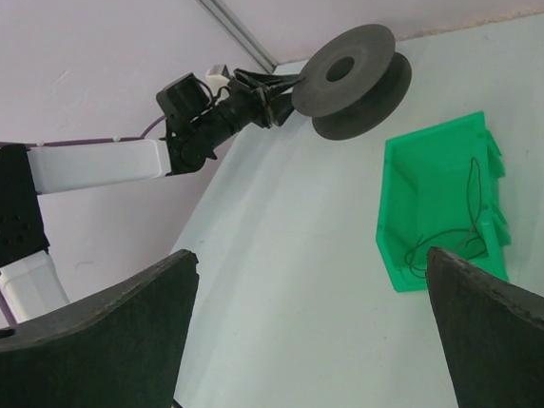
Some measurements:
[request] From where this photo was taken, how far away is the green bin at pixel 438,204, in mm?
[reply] 507 millimetres
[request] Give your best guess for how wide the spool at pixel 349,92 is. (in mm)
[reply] 169 millimetres
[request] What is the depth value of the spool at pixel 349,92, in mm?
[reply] 630 millimetres
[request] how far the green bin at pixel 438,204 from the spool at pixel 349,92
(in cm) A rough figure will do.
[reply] 24 centimetres
